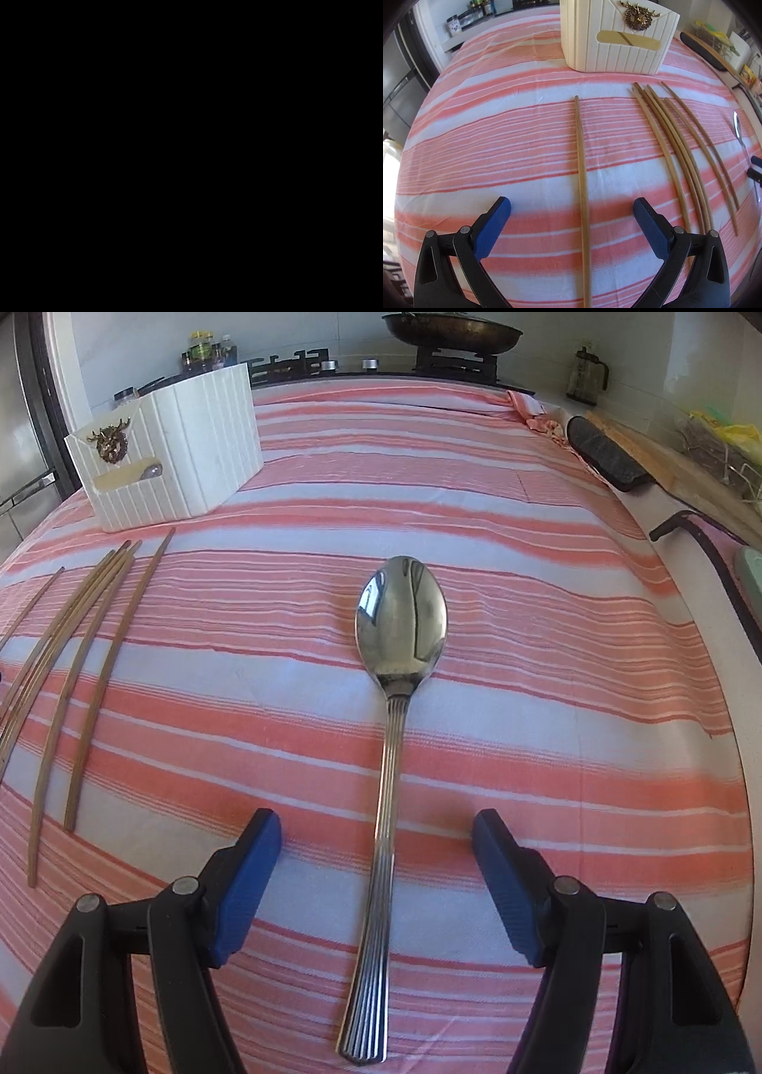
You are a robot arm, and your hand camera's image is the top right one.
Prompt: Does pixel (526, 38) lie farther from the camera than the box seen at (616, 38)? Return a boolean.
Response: true

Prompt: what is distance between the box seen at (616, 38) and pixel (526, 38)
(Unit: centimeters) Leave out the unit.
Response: 23.4

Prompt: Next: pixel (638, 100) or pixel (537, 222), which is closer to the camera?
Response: pixel (537, 222)

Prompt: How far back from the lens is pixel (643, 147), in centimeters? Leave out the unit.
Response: 13.0

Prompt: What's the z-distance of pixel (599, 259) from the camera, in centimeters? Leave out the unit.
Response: 9.0

